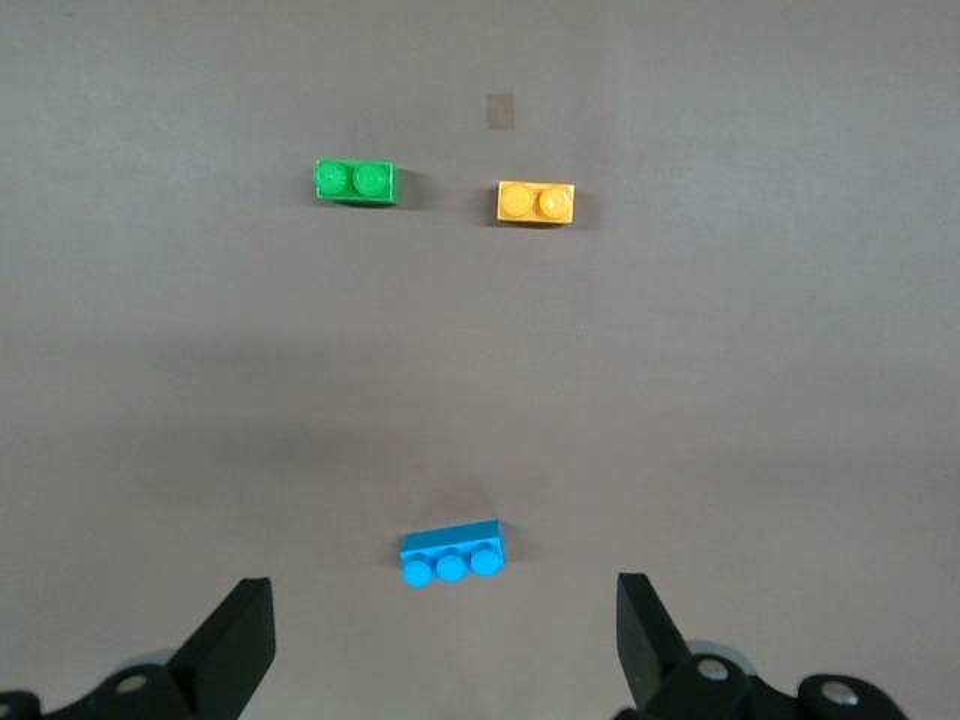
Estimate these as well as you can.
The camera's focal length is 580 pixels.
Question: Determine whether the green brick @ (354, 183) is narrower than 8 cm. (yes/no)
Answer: Yes.

